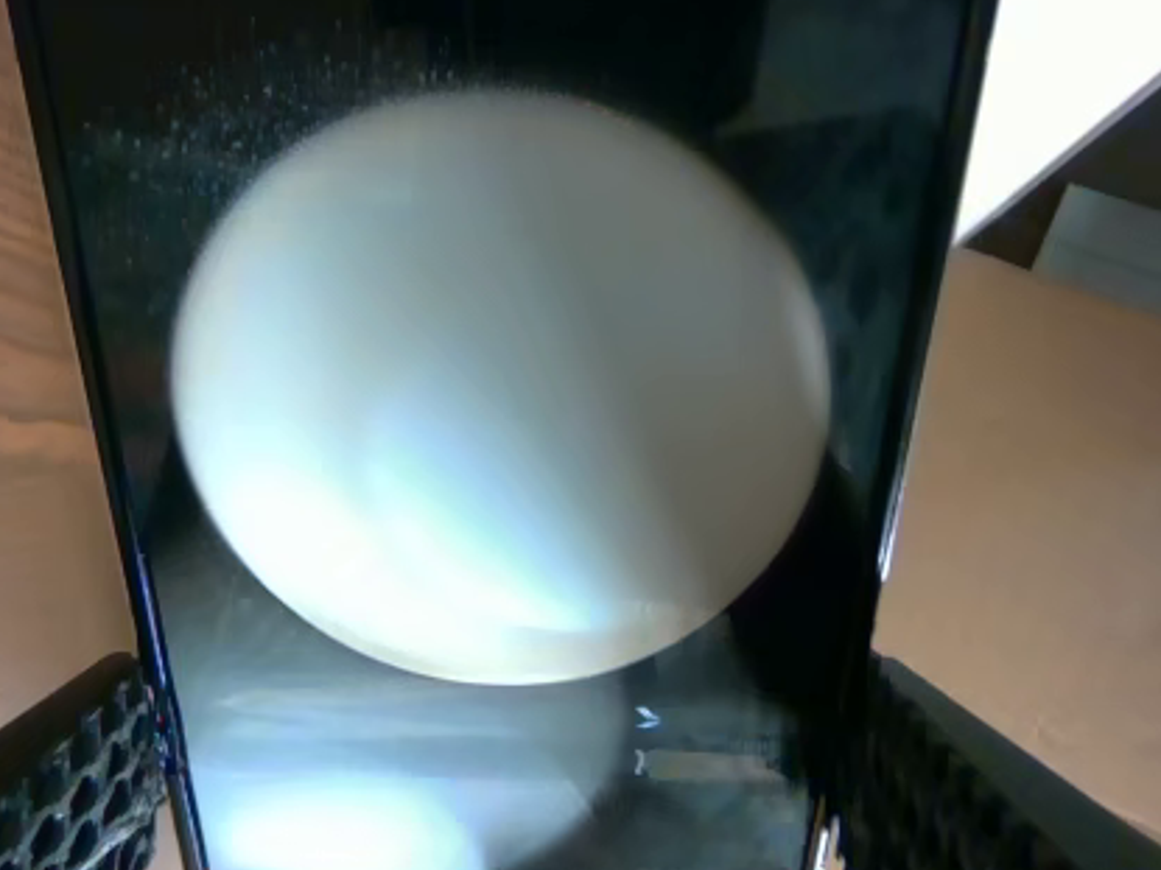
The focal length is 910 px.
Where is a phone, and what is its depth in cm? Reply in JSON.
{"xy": [759, 12], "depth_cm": 6.9}
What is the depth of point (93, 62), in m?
0.071
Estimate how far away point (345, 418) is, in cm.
8.1
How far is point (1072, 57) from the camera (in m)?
0.458
